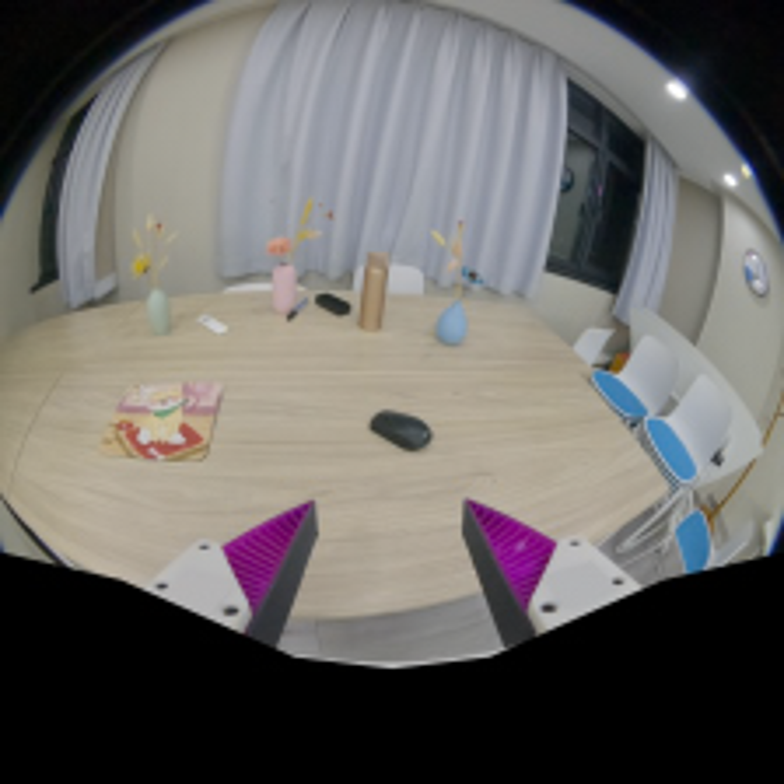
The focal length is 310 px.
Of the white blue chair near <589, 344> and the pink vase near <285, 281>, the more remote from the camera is the white blue chair.
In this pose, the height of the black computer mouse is 0.03 m.
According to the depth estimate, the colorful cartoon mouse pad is 0.45 m from the camera.
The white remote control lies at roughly 0.73 m from the camera.
